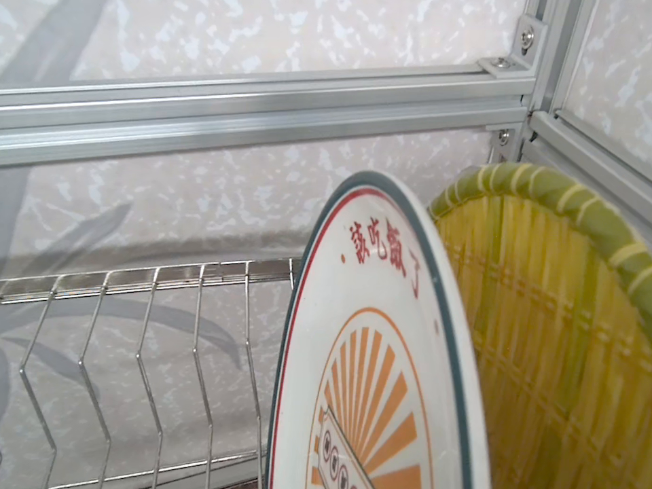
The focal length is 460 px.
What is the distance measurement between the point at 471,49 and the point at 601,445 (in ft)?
0.93

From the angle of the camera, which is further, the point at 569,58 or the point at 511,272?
the point at 569,58

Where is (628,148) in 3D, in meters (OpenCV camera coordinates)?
(0.193, -0.057, 0.276)

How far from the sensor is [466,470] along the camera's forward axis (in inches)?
2.64

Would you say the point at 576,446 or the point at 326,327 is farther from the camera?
the point at 326,327

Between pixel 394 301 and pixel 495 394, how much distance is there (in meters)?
0.06

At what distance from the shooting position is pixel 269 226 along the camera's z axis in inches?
14.71

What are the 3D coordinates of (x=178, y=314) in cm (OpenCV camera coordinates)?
(-12.3, 5.8, 40.5)

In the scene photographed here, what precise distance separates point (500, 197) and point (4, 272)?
345 mm

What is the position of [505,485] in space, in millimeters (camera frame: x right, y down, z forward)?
(59, 75, 140)

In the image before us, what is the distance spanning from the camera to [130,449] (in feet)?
1.59

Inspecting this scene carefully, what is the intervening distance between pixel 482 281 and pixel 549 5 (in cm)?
21.7

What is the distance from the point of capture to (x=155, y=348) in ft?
1.38

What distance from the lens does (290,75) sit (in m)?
0.31

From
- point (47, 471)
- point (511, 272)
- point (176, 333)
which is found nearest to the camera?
point (511, 272)

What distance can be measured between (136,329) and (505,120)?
1.094 feet

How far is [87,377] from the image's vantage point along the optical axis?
389mm

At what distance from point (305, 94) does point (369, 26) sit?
0.209ft

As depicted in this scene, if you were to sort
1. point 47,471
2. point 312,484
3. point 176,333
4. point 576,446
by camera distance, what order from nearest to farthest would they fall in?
point 576,446 → point 312,484 → point 176,333 → point 47,471

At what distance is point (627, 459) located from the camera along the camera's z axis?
3.66 inches

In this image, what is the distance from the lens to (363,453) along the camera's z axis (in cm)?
14.1

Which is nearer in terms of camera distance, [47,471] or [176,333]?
[176,333]

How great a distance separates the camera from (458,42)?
1.044 feet
